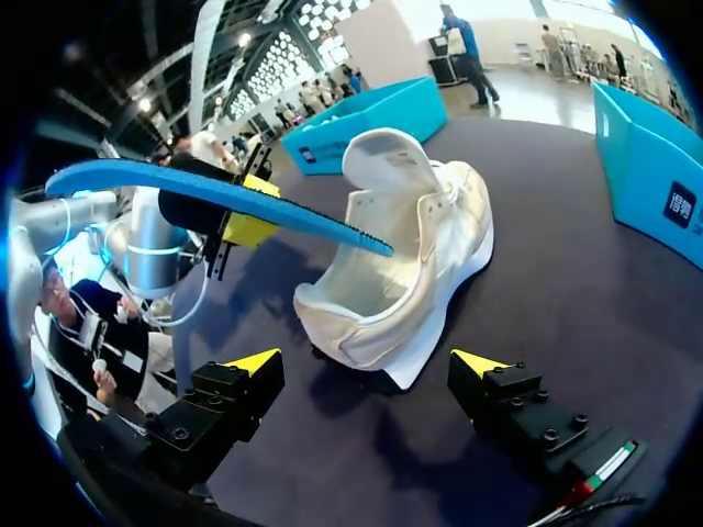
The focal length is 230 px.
1. Does the gap between the lens and the spot at (522,213) exceed 100mm? Reply YES or NO.
YES
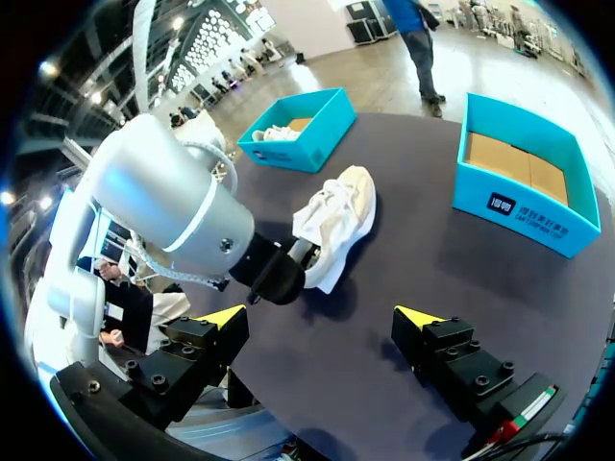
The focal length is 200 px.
2. Does the gap between the lens and the white shoe at pixel (337,214) exceed 860mm? Reply YES or NO.
NO
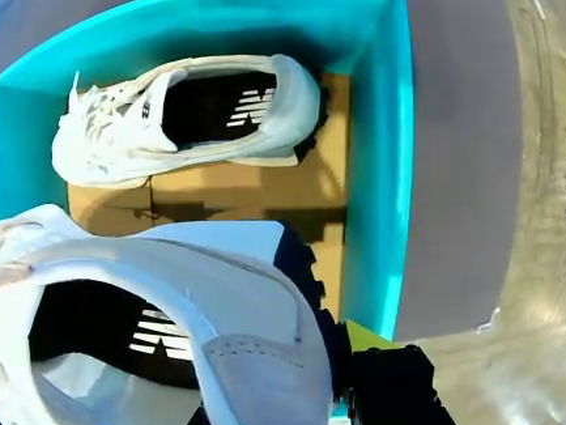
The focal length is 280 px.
3. Does the gap between the lens and the shoebox at pixel (375,157) exceed 70mm? Reply YES or NO.
YES
